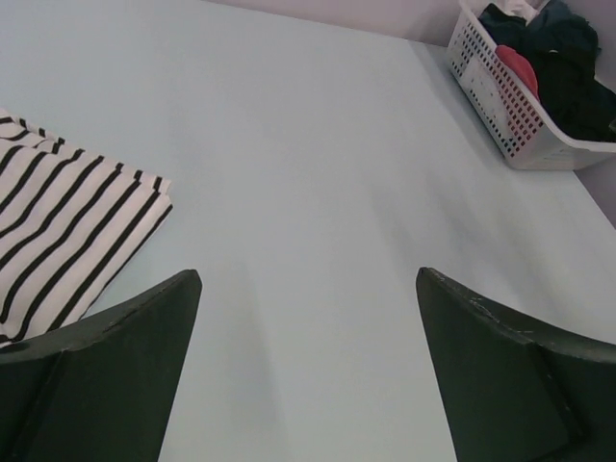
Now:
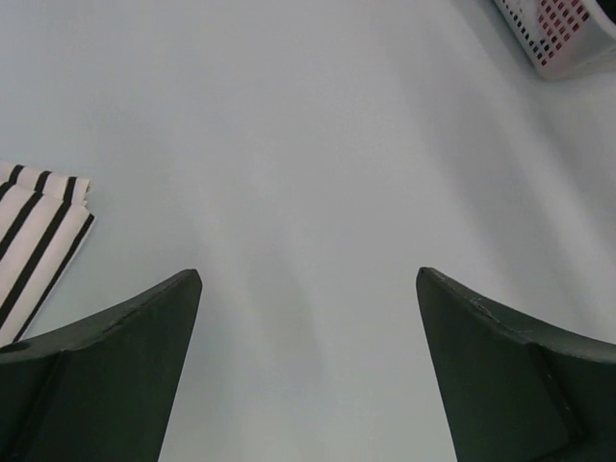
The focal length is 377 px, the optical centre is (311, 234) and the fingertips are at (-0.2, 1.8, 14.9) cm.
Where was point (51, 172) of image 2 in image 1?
[143, 172]
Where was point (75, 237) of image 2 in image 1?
[158, 219]
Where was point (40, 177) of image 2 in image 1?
[136, 173]
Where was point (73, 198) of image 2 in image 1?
[158, 192]
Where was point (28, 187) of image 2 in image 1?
[129, 177]
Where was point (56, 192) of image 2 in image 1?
[149, 183]
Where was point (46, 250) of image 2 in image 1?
[135, 228]
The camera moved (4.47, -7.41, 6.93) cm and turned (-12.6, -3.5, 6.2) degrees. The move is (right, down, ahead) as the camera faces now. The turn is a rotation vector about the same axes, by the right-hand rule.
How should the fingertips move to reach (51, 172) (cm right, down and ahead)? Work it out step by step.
Match in image 1: (143, 172)
Lens distortion: small
Without the rotation = (143, 172) rotated by (12.6, 3.5, -6.2) degrees = (151, 104)
Disparity in x = 151 - 51 = 100 px
Pixels from centre = 151 - 311 = -160 px
Depth = (focal length * move right - pixels from centre * move ahead) / disparity = (377 * 4.47 - (-160) * 6.93) / 100 = (1685.19 - (-1108.8)) / 100 = 2793.99 / 100 = 27.9 cm
Right of the camera: about -19.4 cm
Down from the camera: about -4.6 cm
From the fingertips = (right, down, depth) - fingertips = (-19.4, -4.6, 27.9) - (-0.2, 1.8, 14.9) = (-19.2, -6.4, 13.0) cm
Between the fingers? no
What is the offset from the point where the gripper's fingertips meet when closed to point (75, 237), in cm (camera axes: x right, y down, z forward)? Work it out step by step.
Match in image 1: (158, 219)
Lens distortion: small
Without the rotation = (158, 219) rotated by (12.6, 3.5, -6.2) degrees = (175, 151)
Disparity in x = 175 - 75 = 100 px
Pixels from centre = 175 - 311 = -136 px
Depth = (focal length * move right - pixels from centre * move ahead) / disparity = (377 * 4.47 - (-136) * 6.93) / 100 = (1685.19 - (-942.48)) / 100 = 2627.67 / 100 = 26.3 cm
Right of the camera = (x - centre x) * depth / focal length = (75 - 311) * 26.3 / 377 = -16.5 cm
Down from the camera = (y - centre y) * depth / focal length = (237 - 234) * 26.3 / 377 = 0.2 cm
From the fingertips = (right, down, depth) - fingertips = (-16.5, 0.2, 26.3) - (-0.2, 1.8, 14.9) = (-16.3, -1.6, 11.4) cm
Between the fingers? no
